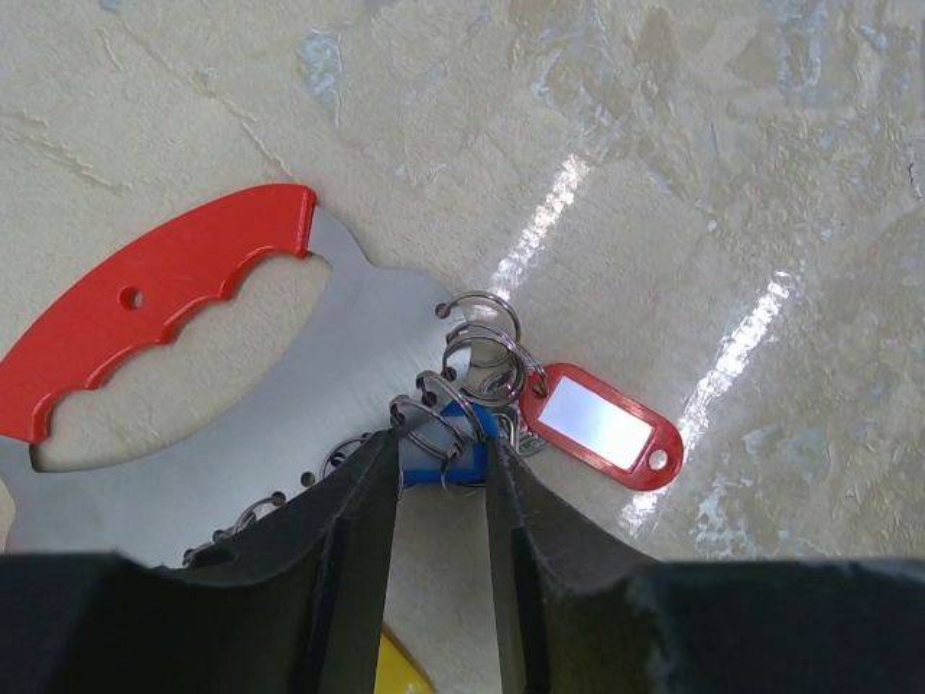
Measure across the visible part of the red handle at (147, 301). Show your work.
Actual size ≈ 3.0 cm
Edges: (114, 253), (174, 338)
Size in the image = √((174 − 114)² + (338 − 253)²) = 104 px
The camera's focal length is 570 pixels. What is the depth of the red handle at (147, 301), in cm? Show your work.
Distance = focal length × actual size ÷ size in the image = 570 × 3.0 ÷ 104 = 16.4 cm
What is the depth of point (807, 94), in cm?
15.8
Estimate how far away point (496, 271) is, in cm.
16.1
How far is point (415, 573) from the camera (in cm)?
16.2
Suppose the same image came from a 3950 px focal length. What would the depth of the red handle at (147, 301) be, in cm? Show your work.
Distance = focal length × actual size ÷ size in the image = 3950 × 3.0 ÷ 104 = 113.9 cm
